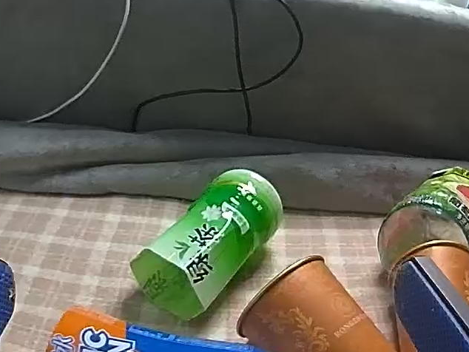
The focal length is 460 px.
The z-distance from the camera to the green cut-off bottle cup at x=236, y=215 is 310 mm.
In real life, the green cut-off bottle cup at x=236, y=215 is about 120 mm long.
To fit around the green cut-off bottle cup at x=236, y=215, the fingers should spread 53 mm.
